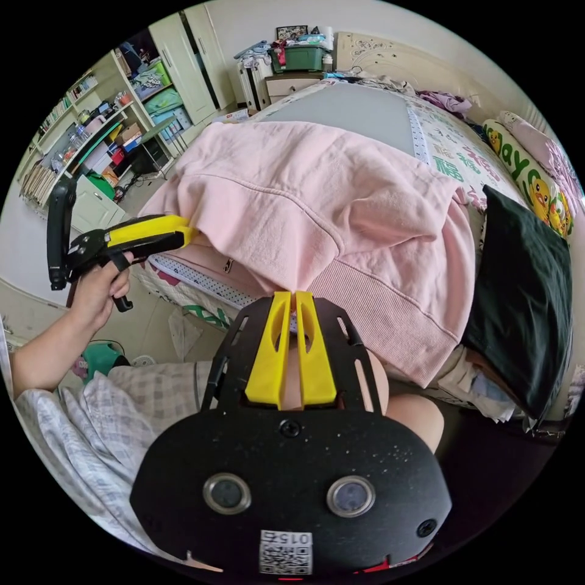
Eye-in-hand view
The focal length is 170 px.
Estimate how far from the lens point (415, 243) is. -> 190 millimetres.
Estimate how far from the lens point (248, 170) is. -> 212 millimetres.
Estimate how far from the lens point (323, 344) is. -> 79 millimetres.
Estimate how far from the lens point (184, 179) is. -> 215 millimetres.
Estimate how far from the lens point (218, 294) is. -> 252 millimetres.
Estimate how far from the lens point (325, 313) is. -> 98 millimetres.
